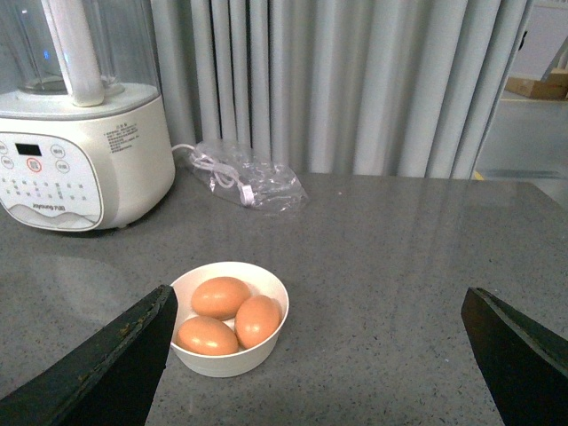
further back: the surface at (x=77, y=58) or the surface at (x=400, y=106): surface at (x=400, y=106)
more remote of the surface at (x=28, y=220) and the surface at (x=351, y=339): surface at (x=28, y=220)
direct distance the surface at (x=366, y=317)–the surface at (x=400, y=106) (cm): 45.6
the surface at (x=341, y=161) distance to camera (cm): 74.2
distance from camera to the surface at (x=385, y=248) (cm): 48.6
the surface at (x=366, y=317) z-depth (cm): 37.3
